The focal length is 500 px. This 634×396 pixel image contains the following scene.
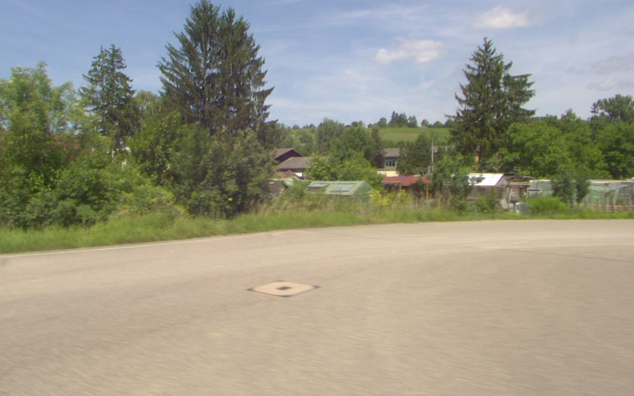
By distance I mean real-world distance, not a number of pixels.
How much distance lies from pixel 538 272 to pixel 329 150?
66.3 ft

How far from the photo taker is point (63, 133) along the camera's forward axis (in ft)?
52.8

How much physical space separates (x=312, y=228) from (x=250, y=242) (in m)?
4.46

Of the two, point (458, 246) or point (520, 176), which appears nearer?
point (458, 246)

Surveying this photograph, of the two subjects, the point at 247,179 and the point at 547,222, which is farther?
the point at 547,222

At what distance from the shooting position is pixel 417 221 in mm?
20346

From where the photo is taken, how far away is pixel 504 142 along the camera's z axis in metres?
62.9

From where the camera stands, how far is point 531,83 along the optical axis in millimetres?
67888

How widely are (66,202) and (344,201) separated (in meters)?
11.8

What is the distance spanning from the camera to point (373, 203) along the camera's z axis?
19.9 metres

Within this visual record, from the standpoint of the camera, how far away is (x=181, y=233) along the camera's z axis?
1354 cm

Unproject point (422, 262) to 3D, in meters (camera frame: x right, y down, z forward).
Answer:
(1.96, 1.18, 9.85)

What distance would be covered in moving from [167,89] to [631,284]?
56.6m

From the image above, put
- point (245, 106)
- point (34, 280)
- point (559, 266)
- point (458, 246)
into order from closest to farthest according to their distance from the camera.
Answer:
point (34, 280), point (559, 266), point (458, 246), point (245, 106)

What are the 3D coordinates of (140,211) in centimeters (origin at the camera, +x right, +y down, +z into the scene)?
(-525, 39, 1442)

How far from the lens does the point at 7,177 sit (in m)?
15.0

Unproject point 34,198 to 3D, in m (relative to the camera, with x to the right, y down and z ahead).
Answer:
(-9.11, 0.02, 15.19)

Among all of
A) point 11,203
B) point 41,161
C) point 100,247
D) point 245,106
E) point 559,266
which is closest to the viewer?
point 559,266

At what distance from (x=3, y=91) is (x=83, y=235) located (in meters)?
7.12

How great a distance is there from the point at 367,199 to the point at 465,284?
15355 mm

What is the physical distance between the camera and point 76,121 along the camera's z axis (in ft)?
53.2

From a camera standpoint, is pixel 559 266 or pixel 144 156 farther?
pixel 144 156

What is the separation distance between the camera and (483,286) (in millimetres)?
7752
